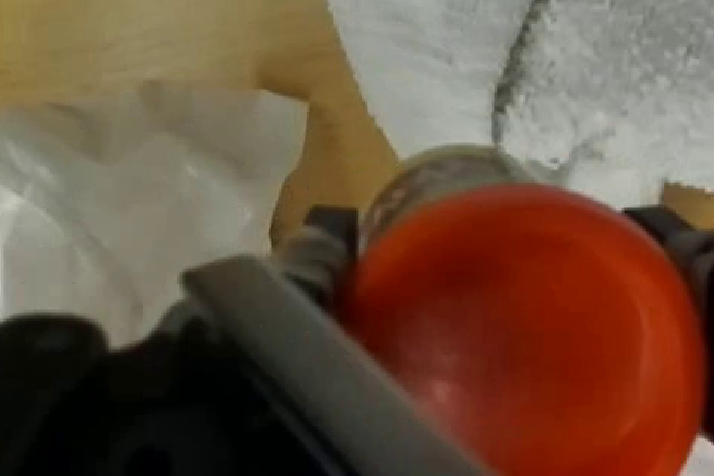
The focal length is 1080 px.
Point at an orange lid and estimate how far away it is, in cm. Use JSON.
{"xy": [518, 303], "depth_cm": 13.4}
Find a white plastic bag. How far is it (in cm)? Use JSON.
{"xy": [111, 189], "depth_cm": 25.6}
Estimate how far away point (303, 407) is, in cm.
9.7
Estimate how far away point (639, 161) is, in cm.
23.9
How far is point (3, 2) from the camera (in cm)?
36.9
